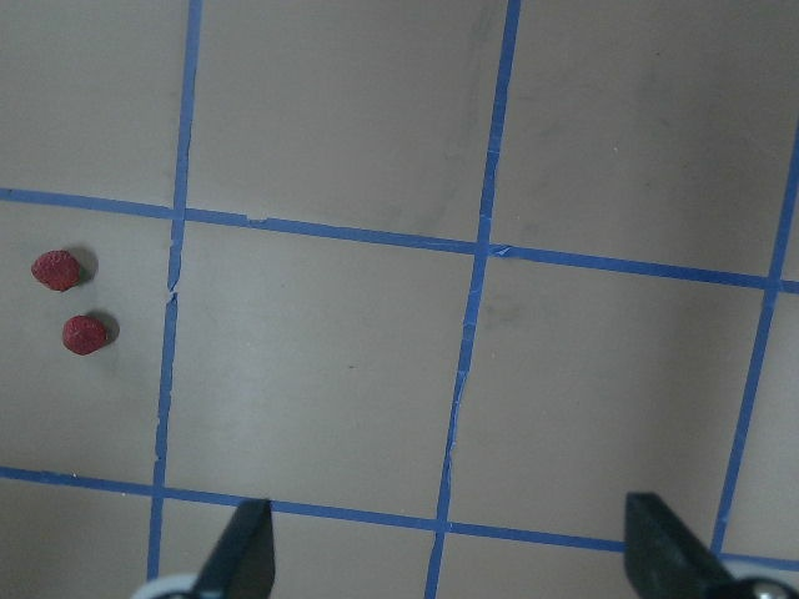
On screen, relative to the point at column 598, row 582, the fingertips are higher.
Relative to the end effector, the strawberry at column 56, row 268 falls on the left.
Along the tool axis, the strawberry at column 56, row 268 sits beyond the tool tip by 29 centimetres.
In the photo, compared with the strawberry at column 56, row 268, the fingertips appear lower.
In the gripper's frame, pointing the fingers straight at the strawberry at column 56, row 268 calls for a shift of 28 centimetres to the left and 5 centimetres up.
